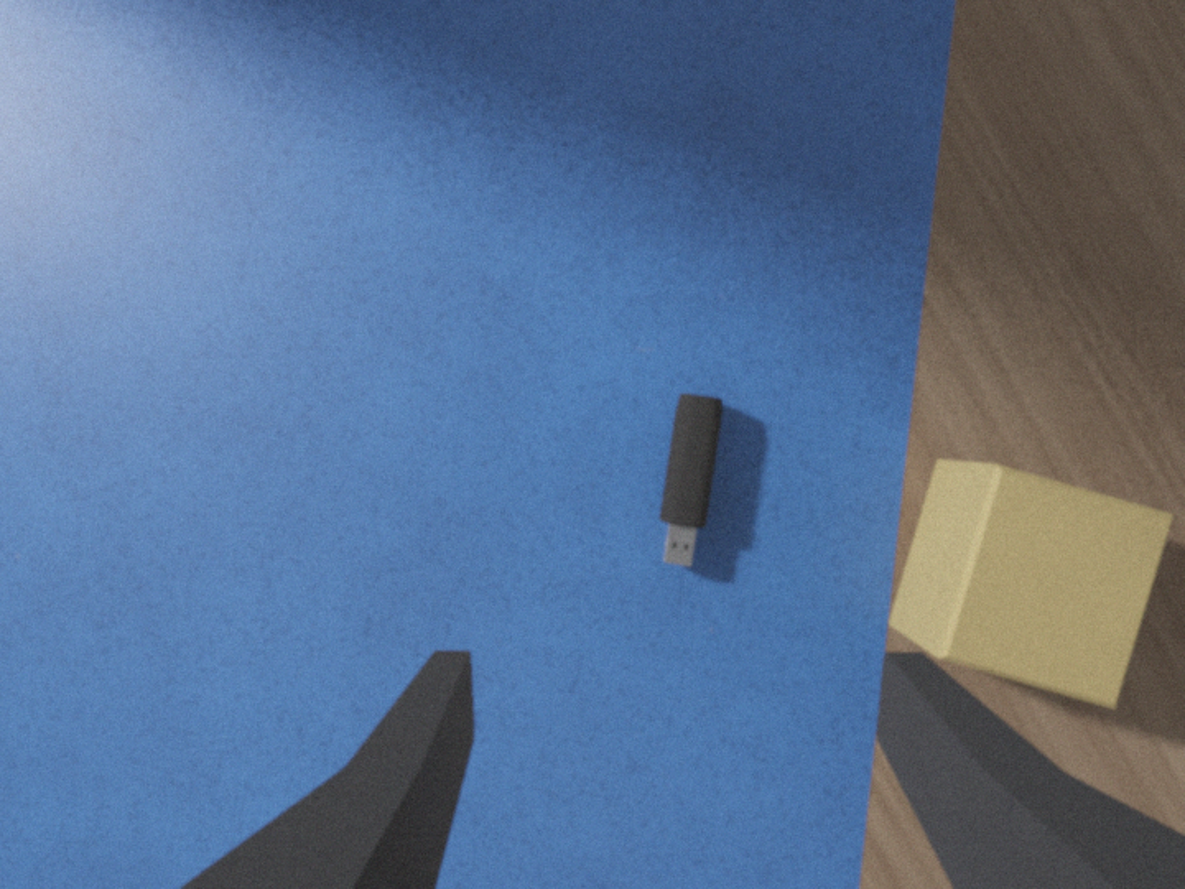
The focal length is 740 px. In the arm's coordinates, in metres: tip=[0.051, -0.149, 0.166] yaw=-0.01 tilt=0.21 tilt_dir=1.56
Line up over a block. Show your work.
Block: at (1029, 578)
Where the gripper would land: (642, 561)
Gap right in the picture ≈ 0.099 m
Gap up in the picture ≈ 0.002 m
Picture right, in the arm's axes = (cos(yaw), sin(yaw)) = (cos(-0.01), sin(-0.01)) = (1.000, -0.010)
Picture up, in the arm's axes = (-sin(yaw), cos(yaw)) = (0.010, 1.000)
Move = gap right × picture right + gap up × picture up = 0.099 × (1.000, -0.010) + 0.002 × (0.010, 1.000) = (0.099, 0.001) m
Target = tip + move = (0.051, -0.149) + (0.099, 0.001) = (0.150, -0.148) m
Length of the move = √(0.099² + 0.001²) = 0.099 m
Lined up before moving (within 0.02 m)? 0.099 ≥ 0.02, so no
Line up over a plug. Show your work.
Plug: at (690, 473)
Where the gripper would land: (642, 561)
Gap right in the picture ≈ 0.014 m
Gap up in the picture ≈ 0.028 m
Picture right, in the arm's axes = (cos(yaw), sin(yaw)) = (cos(-0.01), sin(-0.01)) = (1.000, -0.010)
Picture up, in the arm's axes = (-sin(yaw), cos(yaw)) = (0.010, 1.000)
Move = gap right × picture right + gap up × picture up = 0.014 × (1.000, -0.010) + 0.028 × (0.010, 1.000) = (0.014, 0.028) m
Target = tip + move = (0.051, -0.149) + (0.014, 0.028) = (0.065, -0.121) m
Length of the move = √(0.014² + 0.028²) = 0.031 m
Lined up before moving (within 0.02 m)? 0.031 ≥ 0.02, so no
